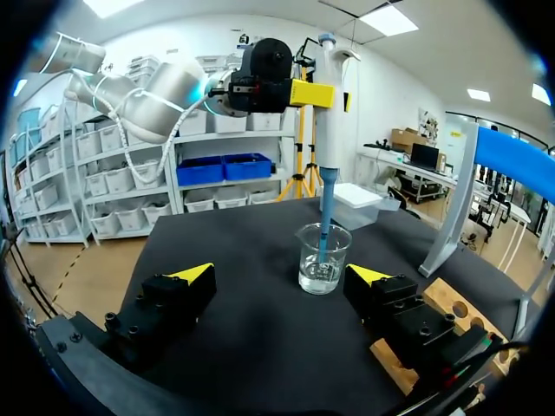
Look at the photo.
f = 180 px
* **estimated depth of the point at x=237, y=170 (metres):** 1.519
* **depth to the point at x=233, y=107 (metres):** 0.253
* **distant one of the point at x=230, y=253, the point at x=232, y=87:** point at x=230, y=253
* **the point at x=209, y=175 to the point at x=361, y=240 depth separation (metres):** 1.113
